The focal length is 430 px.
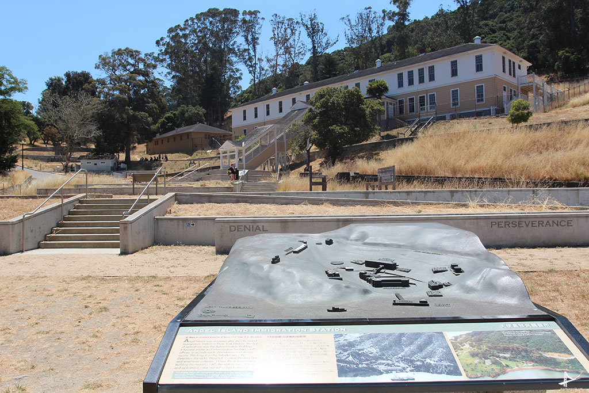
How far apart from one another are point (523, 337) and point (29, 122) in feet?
123

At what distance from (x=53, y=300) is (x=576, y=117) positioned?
3046 centimetres

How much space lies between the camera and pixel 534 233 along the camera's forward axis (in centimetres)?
1076

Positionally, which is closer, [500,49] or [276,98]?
[500,49]

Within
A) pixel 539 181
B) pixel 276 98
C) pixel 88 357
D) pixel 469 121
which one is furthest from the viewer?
pixel 276 98

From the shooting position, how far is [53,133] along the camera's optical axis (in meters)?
67.0

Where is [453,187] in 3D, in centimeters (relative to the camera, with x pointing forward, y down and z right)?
(1681, -34, 627)

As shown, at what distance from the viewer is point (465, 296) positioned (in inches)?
147

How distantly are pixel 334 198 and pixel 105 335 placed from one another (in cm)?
990

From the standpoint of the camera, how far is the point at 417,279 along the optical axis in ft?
13.6

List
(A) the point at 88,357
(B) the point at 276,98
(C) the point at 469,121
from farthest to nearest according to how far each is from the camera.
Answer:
(B) the point at 276,98 → (C) the point at 469,121 → (A) the point at 88,357

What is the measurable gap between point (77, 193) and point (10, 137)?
14.2 meters

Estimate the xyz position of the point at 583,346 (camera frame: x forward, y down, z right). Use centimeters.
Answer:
(286, 100, 194)

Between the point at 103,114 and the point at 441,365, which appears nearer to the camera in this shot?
the point at 441,365

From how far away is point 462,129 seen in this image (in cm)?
2966

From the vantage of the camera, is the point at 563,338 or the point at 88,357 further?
the point at 88,357

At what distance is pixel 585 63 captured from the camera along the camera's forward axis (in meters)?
49.6

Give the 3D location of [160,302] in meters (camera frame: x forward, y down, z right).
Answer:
(6.73, 1.67, -2.12)

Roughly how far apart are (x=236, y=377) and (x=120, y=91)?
62421mm

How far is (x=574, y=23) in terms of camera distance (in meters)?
53.1

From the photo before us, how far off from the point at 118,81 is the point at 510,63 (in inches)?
1954

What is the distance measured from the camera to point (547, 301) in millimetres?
6207

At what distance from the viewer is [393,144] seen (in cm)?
3052
